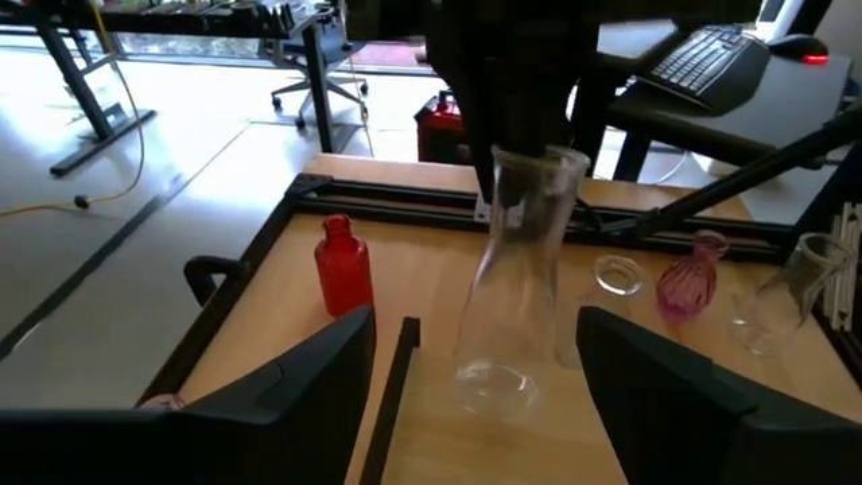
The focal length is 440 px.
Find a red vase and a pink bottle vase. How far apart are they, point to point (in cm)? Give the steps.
Red vase: at (342, 249), depth ≈ 47.7 cm
Pink bottle vase: at (687, 282), depth ≈ 50.4 cm
Difference across the image ≈ 39.7 cm
Depth difference = 50.4 - 47.7 = 2.7 cm
Distance = √(difference across the image² + depth difference²) = √(39.7² + 2.7²) = 39.8 cm
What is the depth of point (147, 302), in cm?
161.1
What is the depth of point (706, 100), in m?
0.805
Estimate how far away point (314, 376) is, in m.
0.067
